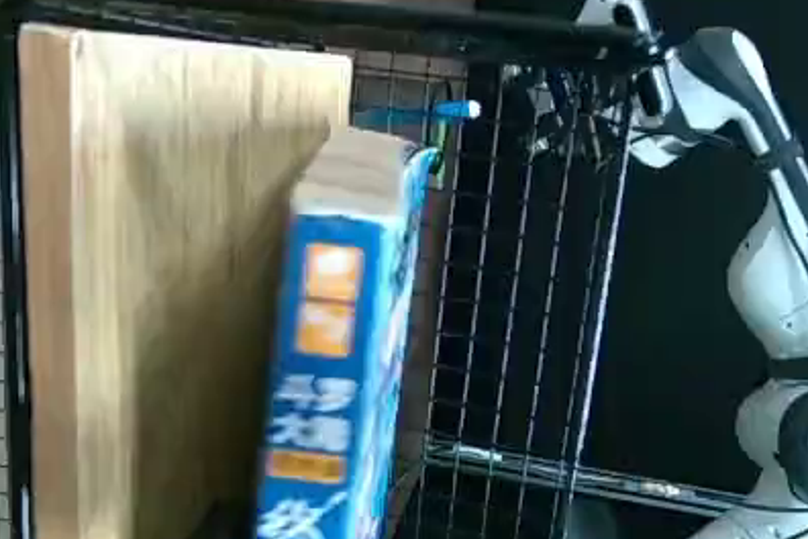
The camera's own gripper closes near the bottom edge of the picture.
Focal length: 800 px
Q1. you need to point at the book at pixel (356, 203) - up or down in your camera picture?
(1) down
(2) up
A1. (2) up

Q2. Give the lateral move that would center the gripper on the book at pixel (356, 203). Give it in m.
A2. 0.006 metres left

